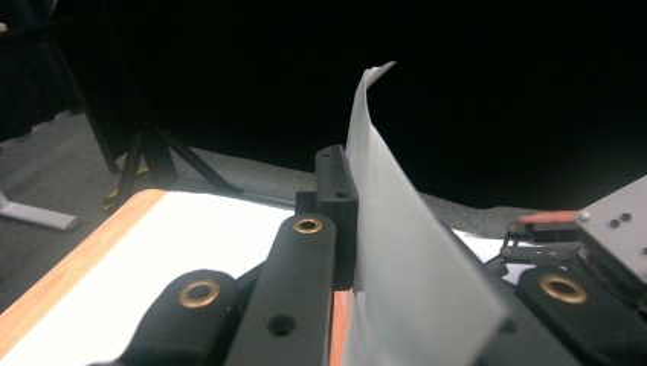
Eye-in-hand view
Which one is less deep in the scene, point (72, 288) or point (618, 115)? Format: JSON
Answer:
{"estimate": "point (72, 288)"}
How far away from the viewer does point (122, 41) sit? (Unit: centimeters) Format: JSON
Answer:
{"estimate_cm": 104.0}
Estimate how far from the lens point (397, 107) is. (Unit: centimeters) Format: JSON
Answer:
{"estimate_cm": 111.9}
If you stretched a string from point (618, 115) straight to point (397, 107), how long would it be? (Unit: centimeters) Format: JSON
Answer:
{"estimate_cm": 62.7}
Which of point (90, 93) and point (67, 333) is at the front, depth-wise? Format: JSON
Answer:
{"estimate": "point (67, 333)"}
